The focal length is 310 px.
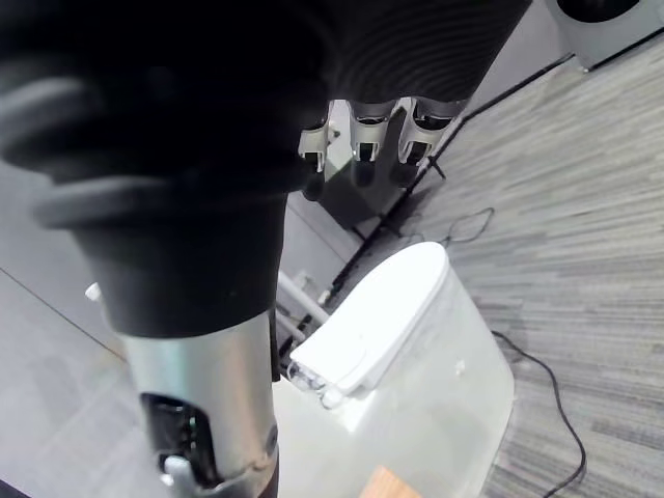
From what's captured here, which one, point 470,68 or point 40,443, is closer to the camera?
point 470,68

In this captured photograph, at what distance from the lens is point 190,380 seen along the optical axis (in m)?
0.068

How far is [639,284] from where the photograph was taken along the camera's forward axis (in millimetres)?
732

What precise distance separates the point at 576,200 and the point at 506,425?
81.6cm

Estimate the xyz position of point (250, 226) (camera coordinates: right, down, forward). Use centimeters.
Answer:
(-1.5, -0.7, 6.3)

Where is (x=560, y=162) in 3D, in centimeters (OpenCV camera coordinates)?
(98.2, -41.0, 129.5)

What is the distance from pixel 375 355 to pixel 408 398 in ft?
0.398

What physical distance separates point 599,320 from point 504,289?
0.963ft

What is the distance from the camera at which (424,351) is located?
63.7cm

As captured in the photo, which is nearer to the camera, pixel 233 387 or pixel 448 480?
pixel 233 387

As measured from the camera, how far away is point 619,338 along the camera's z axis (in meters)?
0.685

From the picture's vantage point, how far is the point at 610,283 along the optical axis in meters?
0.788

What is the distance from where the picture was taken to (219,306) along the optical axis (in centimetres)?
6.5

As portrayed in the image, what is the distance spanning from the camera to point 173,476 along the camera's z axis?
0.238 ft

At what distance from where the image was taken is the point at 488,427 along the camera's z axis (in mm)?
716

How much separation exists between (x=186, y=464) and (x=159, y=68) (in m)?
0.079

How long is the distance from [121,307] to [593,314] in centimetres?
100.3

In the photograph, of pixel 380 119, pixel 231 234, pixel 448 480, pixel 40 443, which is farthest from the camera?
pixel 40 443

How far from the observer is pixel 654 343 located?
0.629 metres

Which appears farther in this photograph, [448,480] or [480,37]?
[448,480]

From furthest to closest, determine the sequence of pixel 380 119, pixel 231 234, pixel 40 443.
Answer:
pixel 40 443, pixel 380 119, pixel 231 234

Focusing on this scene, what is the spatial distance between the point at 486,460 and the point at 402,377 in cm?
31.3

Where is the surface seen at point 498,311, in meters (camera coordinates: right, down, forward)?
(0.550, 0.159, 0.987)
